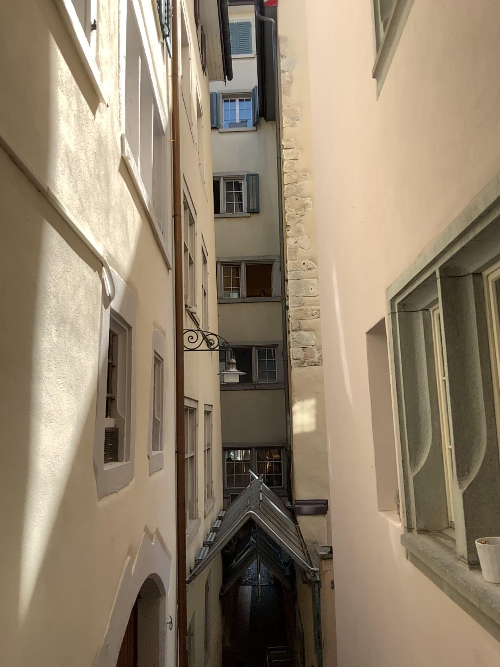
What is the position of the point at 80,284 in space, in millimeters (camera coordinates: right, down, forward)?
(-845, -236, 2756)

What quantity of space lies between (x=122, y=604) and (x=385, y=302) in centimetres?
252

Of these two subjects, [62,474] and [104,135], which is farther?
[104,135]

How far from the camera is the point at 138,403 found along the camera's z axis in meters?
4.19

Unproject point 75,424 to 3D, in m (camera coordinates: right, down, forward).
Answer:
(-0.83, 0.44, 2.62)

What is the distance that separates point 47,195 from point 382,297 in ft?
6.53

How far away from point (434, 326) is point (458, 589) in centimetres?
108

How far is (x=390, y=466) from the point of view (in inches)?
139

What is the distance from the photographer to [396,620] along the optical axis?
10.4ft

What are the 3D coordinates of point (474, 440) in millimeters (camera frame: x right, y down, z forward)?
(913, 445, 2273)

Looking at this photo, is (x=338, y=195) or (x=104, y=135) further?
(x=338, y=195)

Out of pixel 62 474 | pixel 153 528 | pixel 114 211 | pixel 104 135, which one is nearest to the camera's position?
pixel 62 474

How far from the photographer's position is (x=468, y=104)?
1.91 metres

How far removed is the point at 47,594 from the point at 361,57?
3.57 metres

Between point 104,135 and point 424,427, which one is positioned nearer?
point 424,427

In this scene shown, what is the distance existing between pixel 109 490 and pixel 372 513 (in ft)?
5.65

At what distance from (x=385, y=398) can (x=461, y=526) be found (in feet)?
4.73

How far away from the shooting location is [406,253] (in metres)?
2.74

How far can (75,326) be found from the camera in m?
2.66

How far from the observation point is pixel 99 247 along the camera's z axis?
10.1ft

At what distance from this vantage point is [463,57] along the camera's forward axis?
194 centimetres

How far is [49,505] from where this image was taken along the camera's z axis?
7.40ft

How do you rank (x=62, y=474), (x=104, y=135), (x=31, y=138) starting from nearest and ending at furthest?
(x=31, y=138) < (x=62, y=474) < (x=104, y=135)
